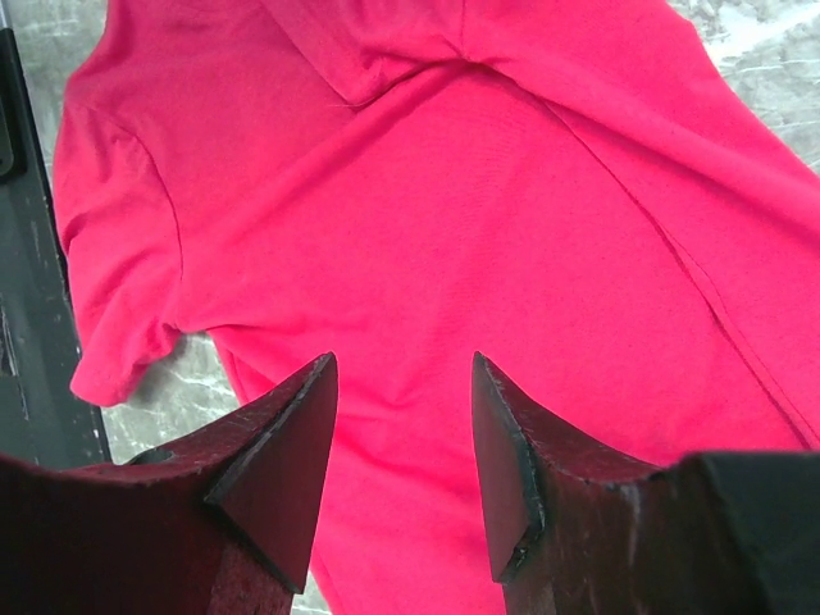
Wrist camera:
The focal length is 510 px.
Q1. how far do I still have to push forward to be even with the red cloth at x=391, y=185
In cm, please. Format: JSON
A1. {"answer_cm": 15.5}

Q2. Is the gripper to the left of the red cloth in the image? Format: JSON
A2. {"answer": false}

